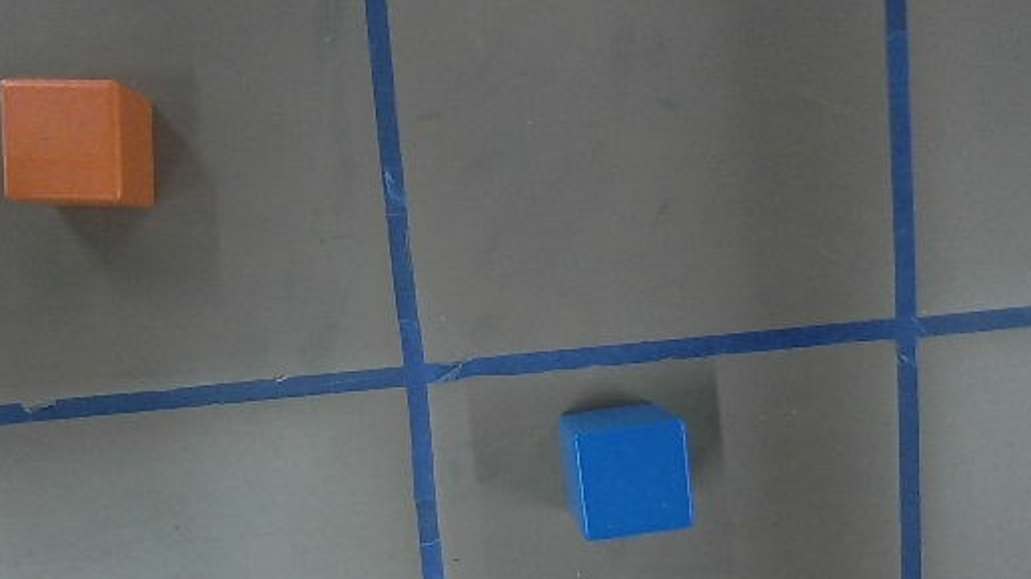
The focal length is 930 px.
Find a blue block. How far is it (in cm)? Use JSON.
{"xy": [624, 454], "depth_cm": 40.3}
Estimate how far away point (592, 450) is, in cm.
40.4
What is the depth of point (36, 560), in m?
0.459
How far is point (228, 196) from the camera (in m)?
0.435
